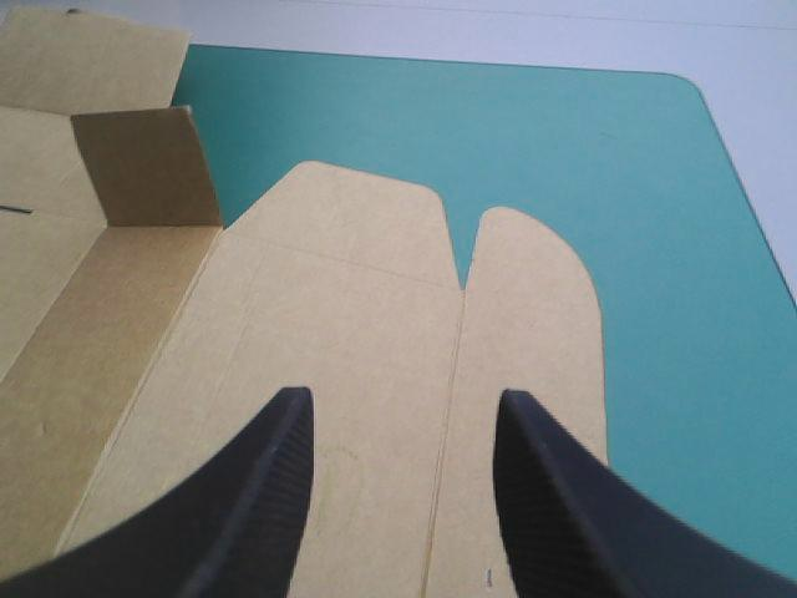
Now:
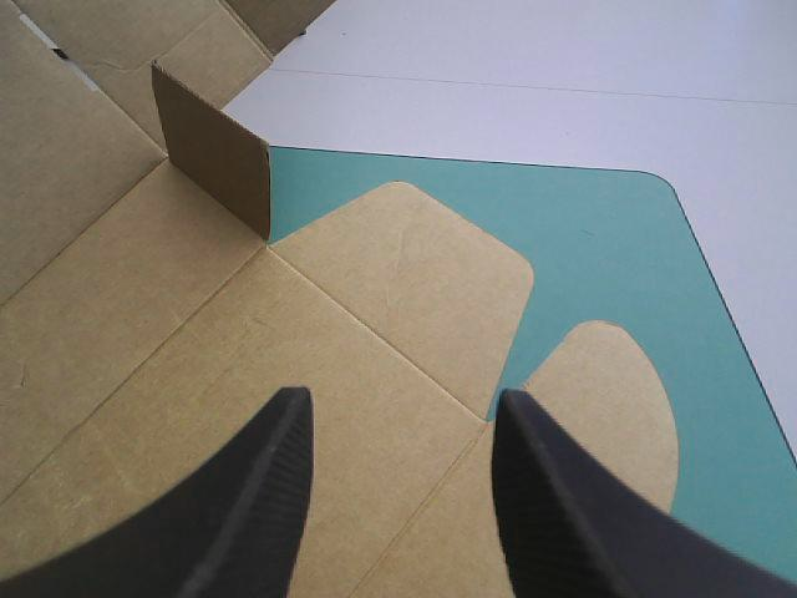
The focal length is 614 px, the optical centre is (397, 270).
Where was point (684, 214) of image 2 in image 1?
[709, 117]
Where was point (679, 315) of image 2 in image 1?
[702, 218]
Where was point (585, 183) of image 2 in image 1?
[604, 87]
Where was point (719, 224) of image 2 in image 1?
[747, 127]
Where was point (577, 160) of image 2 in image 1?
[595, 63]
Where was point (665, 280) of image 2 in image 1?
[688, 184]
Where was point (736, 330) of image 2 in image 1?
[764, 233]
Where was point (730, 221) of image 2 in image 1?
[759, 123]
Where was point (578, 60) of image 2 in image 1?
out of view
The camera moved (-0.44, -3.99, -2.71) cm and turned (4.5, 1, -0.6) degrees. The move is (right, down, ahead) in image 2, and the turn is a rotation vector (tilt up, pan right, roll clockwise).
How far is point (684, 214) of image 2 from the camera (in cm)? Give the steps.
Same point in image 1: (709, 117)
Lens distortion: small
Without the rotation = (709, 117) rotated by (-4.5, -1, 0.6) degrees = (692, 172)
Shift in y = 172 − 214 = -42 px
Pixels from centre = 172 − 270 = -98 px
Depth = (focal length × move down − pixels from centre × move ahead) ÷ shift = (614 × (-3.99) − (-98) × (-2.71)) ÷ (-42) = (-2449.86 − 265.58) ÷ (-42) = -2715.44 ÷ (-42) = 64.7 cm
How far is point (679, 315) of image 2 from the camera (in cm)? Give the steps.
Same point in image 1: (702, 218)
Lens distortion: small
Without the rotation = (702, 218) rotated by (-4.5, -1, 0.6) degrees = (688, 270)
Shift in y = 270 − 315 = -45 px
Pixels from centre = 270 − 270 = 0 px
Depth = (focal length × move down − pixels from centre × move ahead) ÷ shift = (614 × (-3.99) − 0 × (-2.71)) ÷ (-45) = (-2449.86 − 0) ÷ (-45) = -2449.86 ÷ (-45) = 54.4 cm
